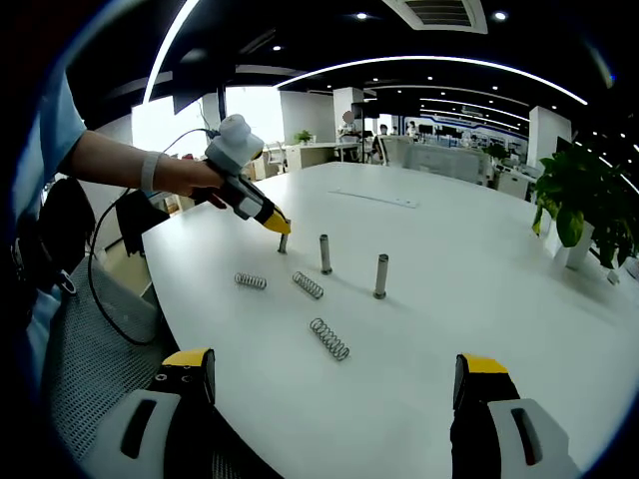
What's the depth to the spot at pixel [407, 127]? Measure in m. Approx. 4.543 m
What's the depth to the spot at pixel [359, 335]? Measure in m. Approx. 0.212 m
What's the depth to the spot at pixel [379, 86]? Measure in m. Approx. 3.763 m
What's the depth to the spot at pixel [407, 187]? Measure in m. Approx. 0.708 m
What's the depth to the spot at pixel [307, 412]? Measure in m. Approx. 0.142 m
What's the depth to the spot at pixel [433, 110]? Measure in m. Approx. 4.419 m
